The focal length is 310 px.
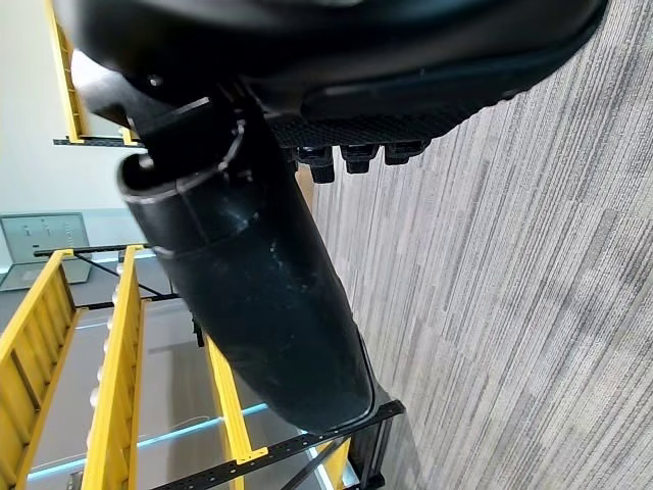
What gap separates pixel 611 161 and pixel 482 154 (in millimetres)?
247

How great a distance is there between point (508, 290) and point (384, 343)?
0.553 meters

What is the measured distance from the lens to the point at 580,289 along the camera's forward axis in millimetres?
567

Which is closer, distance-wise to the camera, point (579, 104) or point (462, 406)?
point (579, 104)

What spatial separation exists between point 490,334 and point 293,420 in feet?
2.595

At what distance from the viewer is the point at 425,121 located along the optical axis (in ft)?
0.220

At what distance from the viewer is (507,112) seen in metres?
0.650

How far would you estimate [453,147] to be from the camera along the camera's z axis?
781 mm

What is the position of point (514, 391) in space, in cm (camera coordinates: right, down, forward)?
(43.3, 31.5, 70.2)

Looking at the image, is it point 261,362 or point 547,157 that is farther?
point 547,157

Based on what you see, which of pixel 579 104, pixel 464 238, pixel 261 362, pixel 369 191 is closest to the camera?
pixel 261 362

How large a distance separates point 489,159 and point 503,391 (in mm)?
540

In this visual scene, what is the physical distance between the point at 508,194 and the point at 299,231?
736 millimetres

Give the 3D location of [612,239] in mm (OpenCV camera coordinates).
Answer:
(483, -23, 515)

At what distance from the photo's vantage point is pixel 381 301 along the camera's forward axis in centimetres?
113.7

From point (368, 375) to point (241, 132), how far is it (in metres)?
0.075

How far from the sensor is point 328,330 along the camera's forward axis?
0.239 ft

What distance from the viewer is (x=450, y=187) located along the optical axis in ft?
2.641

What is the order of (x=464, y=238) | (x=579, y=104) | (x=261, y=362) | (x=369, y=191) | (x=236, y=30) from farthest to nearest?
(x=369, y=191) > (x=464, y=238) > (x=579, y=104) > (x=261, y=362) > (x=236, y=30)

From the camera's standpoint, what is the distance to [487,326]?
0.748 metres

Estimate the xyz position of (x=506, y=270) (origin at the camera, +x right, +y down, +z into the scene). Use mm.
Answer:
(406, 37, 690)

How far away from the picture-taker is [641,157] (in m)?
0.470

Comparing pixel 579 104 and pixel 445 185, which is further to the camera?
pixel 445 185
